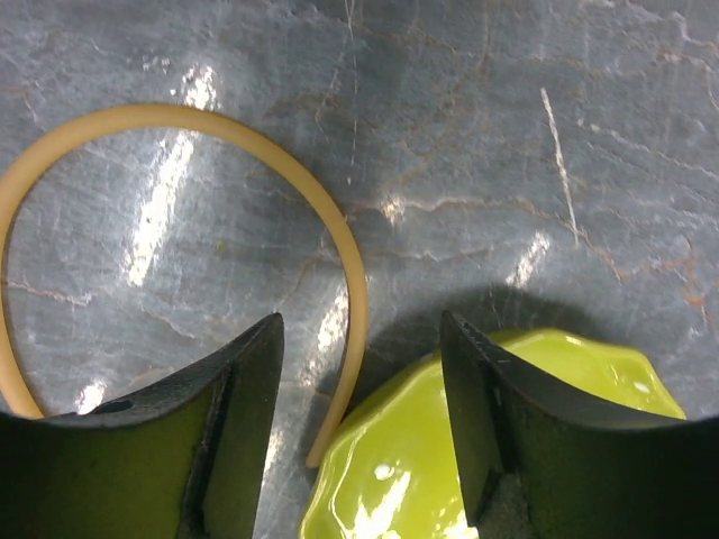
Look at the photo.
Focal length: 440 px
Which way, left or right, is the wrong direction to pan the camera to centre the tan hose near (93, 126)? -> Right
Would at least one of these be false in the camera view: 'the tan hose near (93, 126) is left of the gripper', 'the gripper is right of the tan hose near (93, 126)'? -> No
